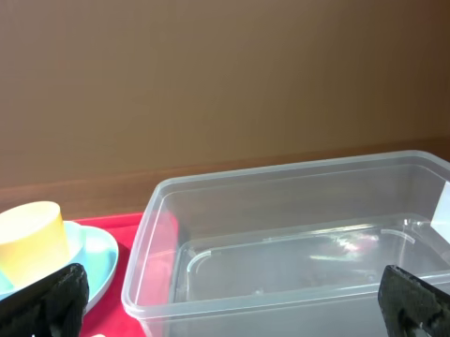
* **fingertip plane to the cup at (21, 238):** 16 centimetres.
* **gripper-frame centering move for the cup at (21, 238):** 20 centimetres to the left and 11 centimetres down.
